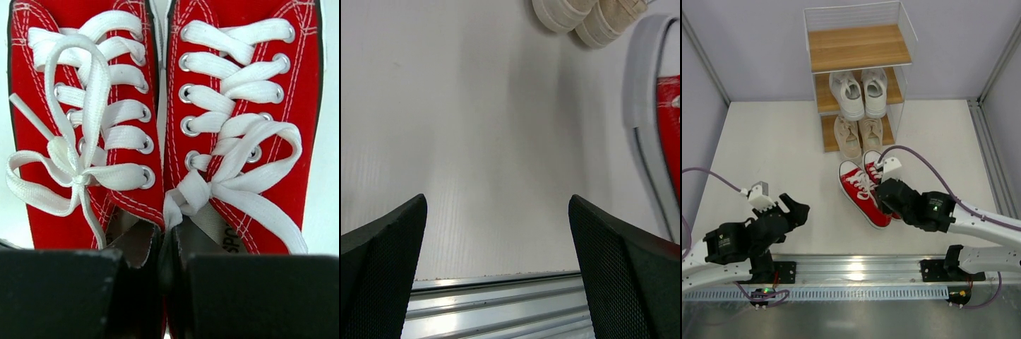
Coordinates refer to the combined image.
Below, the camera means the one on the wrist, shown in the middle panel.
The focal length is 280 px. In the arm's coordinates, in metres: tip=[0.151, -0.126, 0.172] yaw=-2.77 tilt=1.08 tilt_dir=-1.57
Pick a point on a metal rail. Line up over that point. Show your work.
Metal rail: at (495, 304)
Where the gripper would land: (410, 201)
Offset right in the image ~ 0.105 m
Offset up in the image ~ -0.125 m
Image right, in the arm's axes = (cos(yaw), sin(yaw)) = (cos(-2.77), sin(-2.77)) = (-0.932, -0.363)
Image up, in the arm's axes = (-sin(yaw), cos(yaw)) = (0.363, -0.932)
Move = offset right * image right + offset up * image up = 0.105 * (-0.932, -0.363) + (-0.125) * (0.363, -0.932) = (-0.143, 0.078) m
New position = tip + move = (0.151, -0.126) + (-0.143, 0.078) = (0.008, -0.048) m
Length of the move = sqrt((-0.143)**2 + 0.078**2) = 0.163 m
Lined up to begin with (within 0.02 m)? 0.163 >= 0.02, so no
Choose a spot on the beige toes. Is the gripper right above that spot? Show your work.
Beige toes: at (587, 17)
Where the gripper would land: (410, 201)
Offset right in the image ~ 0.227 m
Offset up in the image ~ 0.258 m
Image right, in the arm's axes = (cos(yaw), sin(yaw)) = (cos(-2.77), sin(-2.77)) = (-0.932, -0.363)
Image up, in the arm's axes = (-sin(yaw), cos(yaw)) = (0.363, -0.932)
Move = offset right * image right + offset up * image up = 0.227 * (-0.932, -0.363) + 0.258 * (0.363, -0.932) = (-0.118, -0.323) m
New position = tip + move = (0.151, -0.126) + (-0.118, -0.323) = (0.033, -0.449) m
Length of the move = sqrt((-0.118)**2 + (-0.323)**2) = 0.344 m
Lined up (within 0.02 m)? 0.344 >= 0.02, so no
